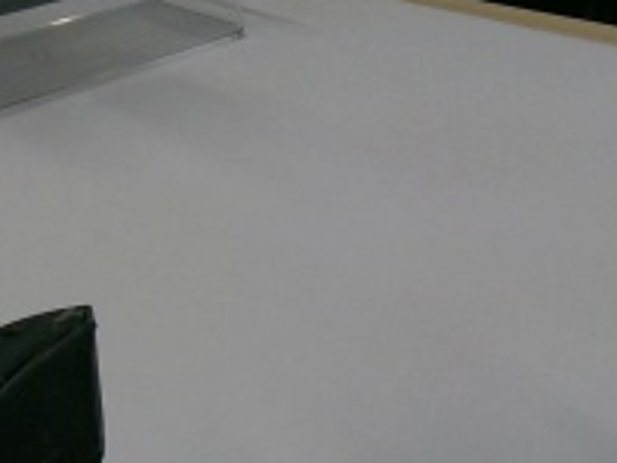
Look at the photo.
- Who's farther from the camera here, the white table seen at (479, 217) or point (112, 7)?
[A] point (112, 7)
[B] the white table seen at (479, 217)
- A
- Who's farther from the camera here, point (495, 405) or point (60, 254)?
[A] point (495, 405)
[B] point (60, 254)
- B
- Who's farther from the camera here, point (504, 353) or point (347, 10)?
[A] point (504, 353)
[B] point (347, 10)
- B
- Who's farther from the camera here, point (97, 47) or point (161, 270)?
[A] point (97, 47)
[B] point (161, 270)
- A
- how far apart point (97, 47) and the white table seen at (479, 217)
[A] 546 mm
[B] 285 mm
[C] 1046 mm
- B
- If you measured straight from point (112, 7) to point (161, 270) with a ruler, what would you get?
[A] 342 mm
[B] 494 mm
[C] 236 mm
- C
